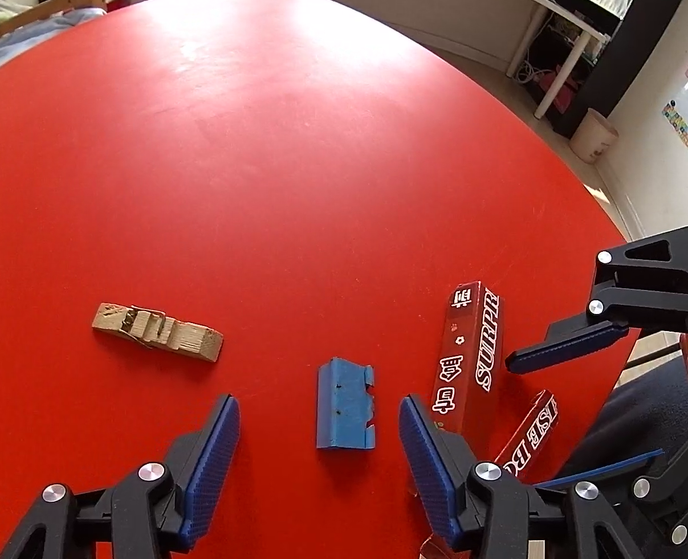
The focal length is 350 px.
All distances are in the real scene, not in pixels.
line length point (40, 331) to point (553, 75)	81 in.
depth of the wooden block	5 in.
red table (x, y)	(258, 171)
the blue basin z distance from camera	No blue basin visible.
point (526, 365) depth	5 in.
